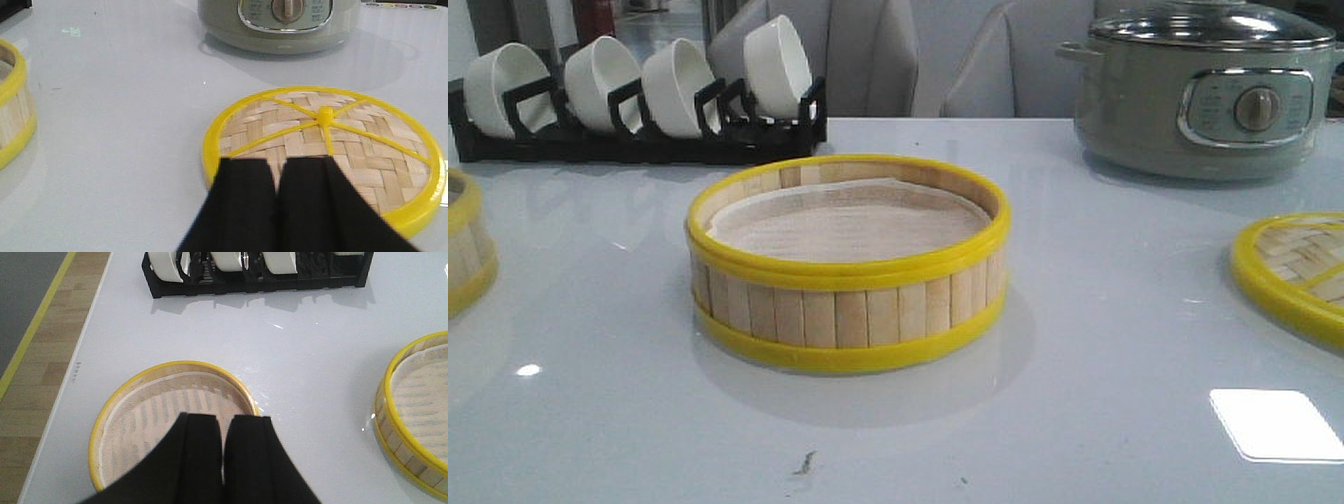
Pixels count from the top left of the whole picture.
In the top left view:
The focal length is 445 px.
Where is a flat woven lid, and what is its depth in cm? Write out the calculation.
Location: (347, 135)
Opposite edges: (212, 123), (445, 181)
Size in the image = √((445 - 212)² + (181 - 123)²) = 240 px
Real size ≈ 21.7 cm
Distance = focal length × real size / size in the image = 445 × 21.7 / 240 = 40.2 cm
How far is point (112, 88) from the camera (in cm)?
53.0
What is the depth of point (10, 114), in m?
0.395
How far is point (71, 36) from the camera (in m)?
0.662
